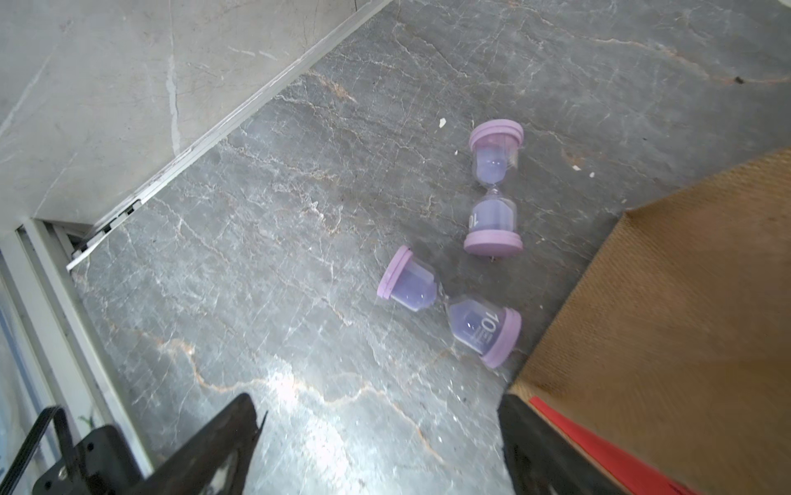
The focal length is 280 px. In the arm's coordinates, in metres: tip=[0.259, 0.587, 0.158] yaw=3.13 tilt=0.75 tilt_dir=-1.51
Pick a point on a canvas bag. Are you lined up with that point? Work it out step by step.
Canvas bag: pixel (684, 299)
Where the gripper would land if lowered vertically: (395, 363)
Offset right in the picture ~ 0.179 m
Offset up in the picture ~ 0.044 m
Picture right, in the arm's axes = (cos(yaw), sin(yaw)) = (cos(3.13), sin(3.13)) = (-1.000, 0.012)
Picture up, in the arm's axes = (-sin(yaw), cos(yaw)) = (-0.012, -1.000)
Move = offset right * picture right + offset up * picture up = 0.179 * (-1.000, 0.012) + 0.044 * (-0.012, -1.000) = (-0.180, -0.042) m
New position = tip + move = (0.259, 0.587) + (-0.180, -0.042) = (0.079, 0.545) m
Distance to move = sqrt((-0.180)**2 + (-0.042)**2) = 0.185 m
Lined up (within 0.02 m)? 0.185 >= 0.02, so no
